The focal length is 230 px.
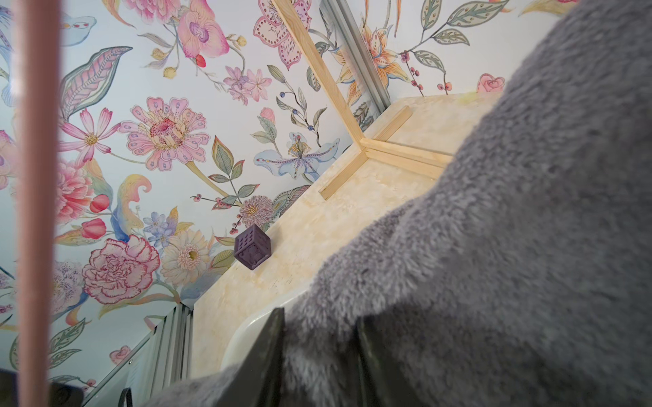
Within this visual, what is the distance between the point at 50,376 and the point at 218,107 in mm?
669

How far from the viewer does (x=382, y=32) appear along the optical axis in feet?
1.652

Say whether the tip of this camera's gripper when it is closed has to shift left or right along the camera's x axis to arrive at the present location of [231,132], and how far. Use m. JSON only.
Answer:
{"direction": "left", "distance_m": 0.203}

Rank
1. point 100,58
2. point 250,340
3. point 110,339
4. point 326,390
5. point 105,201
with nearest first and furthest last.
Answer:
point 326,390, point 250,340, point 100,58, point 105,201, point 110,339

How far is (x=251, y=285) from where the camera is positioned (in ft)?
1.474

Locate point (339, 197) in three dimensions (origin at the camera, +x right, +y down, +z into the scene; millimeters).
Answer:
(43, 3, 470)

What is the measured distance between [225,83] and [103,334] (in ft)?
1.991

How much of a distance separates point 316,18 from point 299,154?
0.296 meters

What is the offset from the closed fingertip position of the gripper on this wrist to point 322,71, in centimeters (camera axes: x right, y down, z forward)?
(0.7, -25.7, 31.0)

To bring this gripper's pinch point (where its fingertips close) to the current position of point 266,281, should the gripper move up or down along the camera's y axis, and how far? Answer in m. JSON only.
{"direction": "down", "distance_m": 0.102}

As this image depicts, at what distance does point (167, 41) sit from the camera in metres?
0.434

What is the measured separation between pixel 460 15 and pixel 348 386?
489 millimetres

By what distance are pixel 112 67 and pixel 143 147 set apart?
0.136 metres

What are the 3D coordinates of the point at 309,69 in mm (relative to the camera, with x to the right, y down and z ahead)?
(-22, -286, 554)

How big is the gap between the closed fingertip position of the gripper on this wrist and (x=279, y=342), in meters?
0.020

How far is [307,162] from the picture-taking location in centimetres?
62.6

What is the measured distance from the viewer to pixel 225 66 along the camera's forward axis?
486mm

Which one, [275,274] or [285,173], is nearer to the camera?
[275,274]

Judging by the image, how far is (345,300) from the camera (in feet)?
0.276

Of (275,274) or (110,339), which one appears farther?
(110,339)

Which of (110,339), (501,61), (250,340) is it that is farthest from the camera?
(110,339)

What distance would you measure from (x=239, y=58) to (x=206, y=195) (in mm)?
296

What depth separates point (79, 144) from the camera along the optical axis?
1.380 ft

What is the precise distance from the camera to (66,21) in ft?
1.219

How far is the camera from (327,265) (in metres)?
0.095

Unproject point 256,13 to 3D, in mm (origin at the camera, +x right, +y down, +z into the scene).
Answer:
(-131, -356, 478)

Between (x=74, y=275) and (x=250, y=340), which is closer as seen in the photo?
(x=250, y=340)
